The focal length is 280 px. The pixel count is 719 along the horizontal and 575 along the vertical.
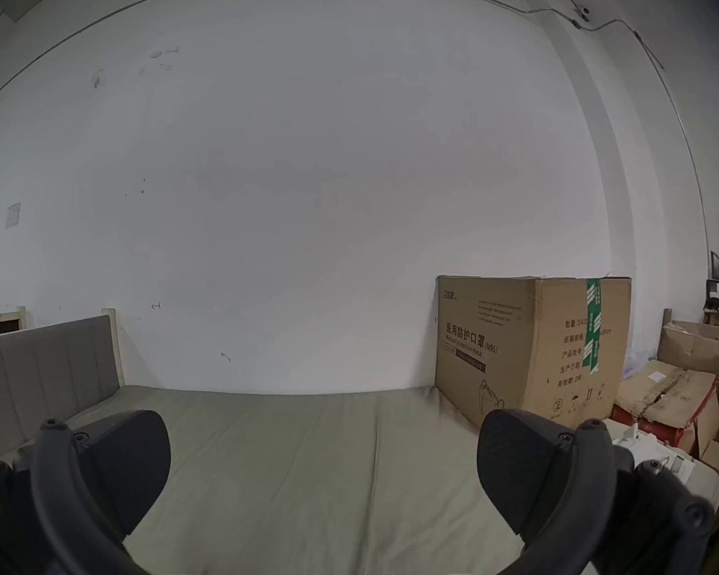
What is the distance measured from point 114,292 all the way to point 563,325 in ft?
5.77

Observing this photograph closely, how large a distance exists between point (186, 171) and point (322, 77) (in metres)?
0.79

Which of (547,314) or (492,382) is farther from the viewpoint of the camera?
(492,382)

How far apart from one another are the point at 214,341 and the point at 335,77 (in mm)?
1369

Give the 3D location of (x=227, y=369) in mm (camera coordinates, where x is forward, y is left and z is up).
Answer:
(1077, 567, -366)

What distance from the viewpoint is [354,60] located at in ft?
3.60

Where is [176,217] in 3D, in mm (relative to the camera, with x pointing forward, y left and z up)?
(1013, 799, 315)

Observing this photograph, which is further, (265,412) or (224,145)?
(224,145)

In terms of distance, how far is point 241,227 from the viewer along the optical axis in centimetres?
106.6

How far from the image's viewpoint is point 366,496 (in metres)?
0.52

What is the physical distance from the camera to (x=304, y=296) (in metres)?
1.12

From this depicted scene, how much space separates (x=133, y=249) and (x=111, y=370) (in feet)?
1.94

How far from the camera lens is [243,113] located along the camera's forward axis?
1036mm

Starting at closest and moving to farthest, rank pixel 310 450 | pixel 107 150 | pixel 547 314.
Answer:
pixel 547 314 < pixel 310 450 < pixel 107 150

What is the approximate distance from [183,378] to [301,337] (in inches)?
23.56

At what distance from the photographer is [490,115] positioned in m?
1.21

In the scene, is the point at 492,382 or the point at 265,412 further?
the point at 265,412

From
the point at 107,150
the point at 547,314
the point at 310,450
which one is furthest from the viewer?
the point at 107,150

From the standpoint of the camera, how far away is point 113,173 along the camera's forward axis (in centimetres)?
93.5

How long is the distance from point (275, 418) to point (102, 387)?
821 millimetres

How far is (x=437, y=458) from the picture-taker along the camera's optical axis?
666mm

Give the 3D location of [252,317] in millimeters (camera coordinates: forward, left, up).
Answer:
(1089, 442, -129)

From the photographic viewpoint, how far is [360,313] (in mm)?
1160
